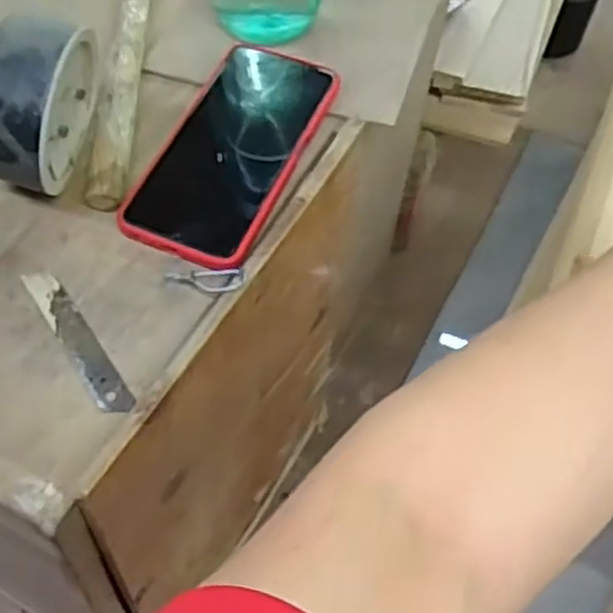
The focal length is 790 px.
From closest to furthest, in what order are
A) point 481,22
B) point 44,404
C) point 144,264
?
point 44,404, point 144,264, point 481,22

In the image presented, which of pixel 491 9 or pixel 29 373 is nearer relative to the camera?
pixel 29 373

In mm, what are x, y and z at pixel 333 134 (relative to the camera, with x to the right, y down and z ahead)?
(16, -106, 500)

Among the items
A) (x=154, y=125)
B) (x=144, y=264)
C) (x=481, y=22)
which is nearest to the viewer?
(x=144, y=264)

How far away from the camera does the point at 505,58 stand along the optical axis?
0.747 meters

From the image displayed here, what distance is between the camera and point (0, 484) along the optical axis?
365 mm

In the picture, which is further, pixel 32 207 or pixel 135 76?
pixel 135 76

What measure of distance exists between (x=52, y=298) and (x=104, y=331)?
0.038m

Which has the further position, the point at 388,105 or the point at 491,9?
the point at 491,9

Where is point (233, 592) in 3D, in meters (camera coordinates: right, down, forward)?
(-0.020, 0.077, 0.209)

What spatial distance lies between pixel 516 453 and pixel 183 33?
0.394 meters

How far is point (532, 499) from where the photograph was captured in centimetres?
26.5

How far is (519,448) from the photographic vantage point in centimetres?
26.7

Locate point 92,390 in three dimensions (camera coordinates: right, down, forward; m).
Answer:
(-0.109, 0.043, 0.397)

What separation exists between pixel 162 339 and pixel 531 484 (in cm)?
21.9

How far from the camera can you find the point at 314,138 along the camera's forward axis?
1.629 ft

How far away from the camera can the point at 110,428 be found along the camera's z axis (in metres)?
0.386

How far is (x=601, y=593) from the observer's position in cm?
69.5

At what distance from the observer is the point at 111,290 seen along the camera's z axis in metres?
0.430

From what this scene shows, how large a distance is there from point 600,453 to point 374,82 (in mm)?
309

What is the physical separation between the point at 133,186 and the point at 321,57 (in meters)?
0.173

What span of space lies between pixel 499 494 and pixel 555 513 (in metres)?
0.027

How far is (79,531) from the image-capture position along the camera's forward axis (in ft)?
1.240
